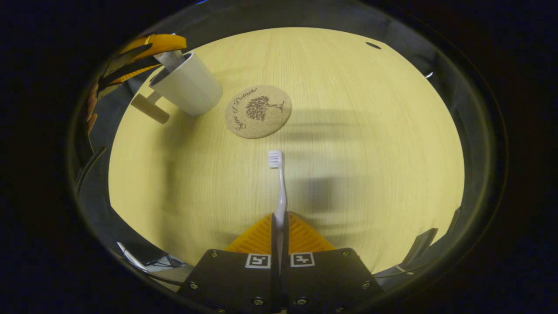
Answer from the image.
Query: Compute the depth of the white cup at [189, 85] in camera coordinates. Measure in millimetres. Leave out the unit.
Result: 137
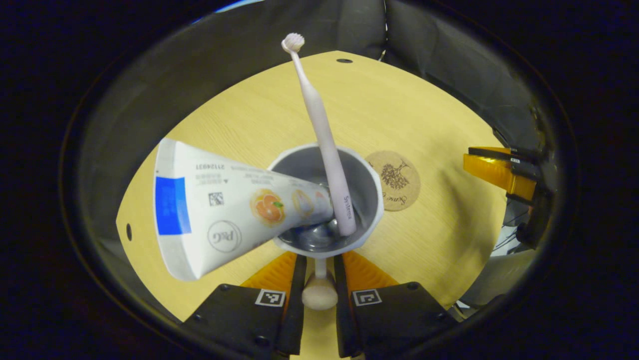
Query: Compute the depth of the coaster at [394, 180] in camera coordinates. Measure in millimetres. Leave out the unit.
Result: 233
